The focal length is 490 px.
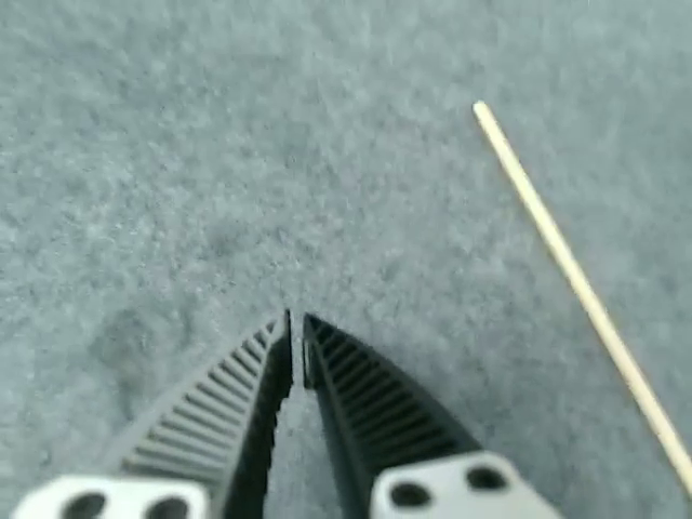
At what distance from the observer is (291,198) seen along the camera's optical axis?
0.186 meters

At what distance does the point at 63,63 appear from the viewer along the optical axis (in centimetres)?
19.9

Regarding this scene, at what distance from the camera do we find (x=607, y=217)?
20.1 cm

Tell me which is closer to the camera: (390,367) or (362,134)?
(390,367)

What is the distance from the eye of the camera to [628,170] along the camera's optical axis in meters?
0.214

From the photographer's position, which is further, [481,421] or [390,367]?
[481,421]

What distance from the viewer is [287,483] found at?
144 mm

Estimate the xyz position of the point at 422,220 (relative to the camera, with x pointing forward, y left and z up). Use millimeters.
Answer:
(190, -33, 14)

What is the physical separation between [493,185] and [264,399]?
0.141 m

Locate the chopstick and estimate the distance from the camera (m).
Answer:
(573, 276), 0.186 m

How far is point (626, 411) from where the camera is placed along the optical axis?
0.170 metres

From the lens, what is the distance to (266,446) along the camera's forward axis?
104mm

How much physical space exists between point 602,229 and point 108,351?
187 mm

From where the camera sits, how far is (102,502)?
7.1cm

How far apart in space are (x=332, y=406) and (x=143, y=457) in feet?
0.114

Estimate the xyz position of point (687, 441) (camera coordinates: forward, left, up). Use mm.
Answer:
(167, -120, -64)

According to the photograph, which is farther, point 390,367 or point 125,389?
point 125,389

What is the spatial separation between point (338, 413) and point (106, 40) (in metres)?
0.190
